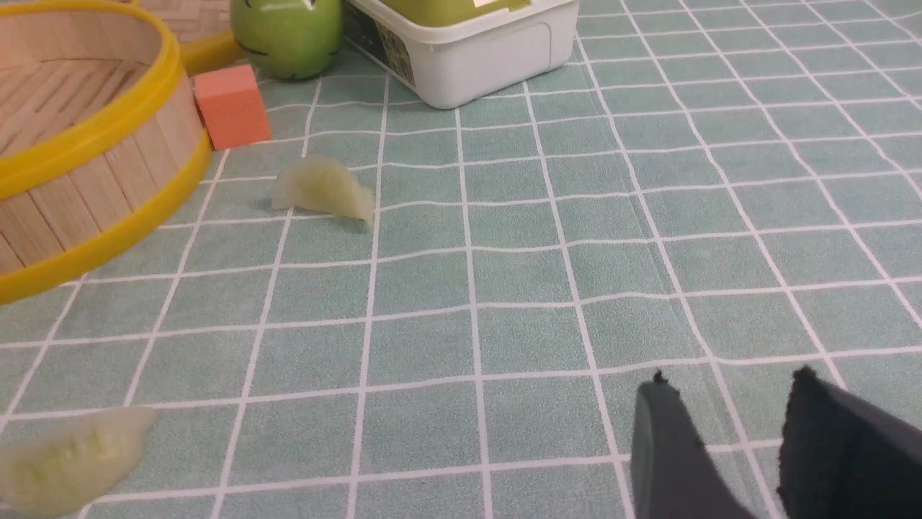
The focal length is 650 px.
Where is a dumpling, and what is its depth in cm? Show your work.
Pixel: (315, 186)
Edge pixels: (277, 178), (374, 196)
Size in pixels = sqrt((374 - 277)^2 + (196 - 178)^2) = 99 px
True size: about 5.2 cm
Depth = focal length * true size / size in pixels = 650 * 5.2 / 99 = 34.1 cm
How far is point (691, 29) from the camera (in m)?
0.492
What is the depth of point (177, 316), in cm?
30.3
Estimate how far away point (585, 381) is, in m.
0.266
